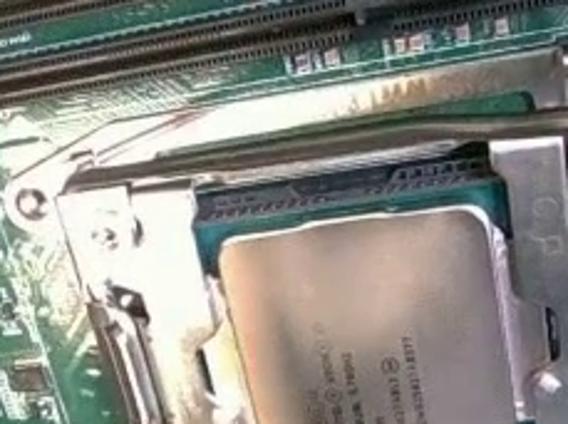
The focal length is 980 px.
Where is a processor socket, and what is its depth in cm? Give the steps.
Position in the image: (365, 316)
Opposite edges: (242, 360), (504, 334)
Span in the image = sqrt((504 - 242)**2 + (360 - 334)**2) = 263 px
True span ~ 3.8 cm
Distance = focal length * true span / span in the image = 980 * 3.8 / 263 = 14.2 cm
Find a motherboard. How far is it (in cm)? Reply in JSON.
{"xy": [182, 112], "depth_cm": 13.7}
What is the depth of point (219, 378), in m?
0.149
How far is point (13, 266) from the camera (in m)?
0.154
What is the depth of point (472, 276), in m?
0.133
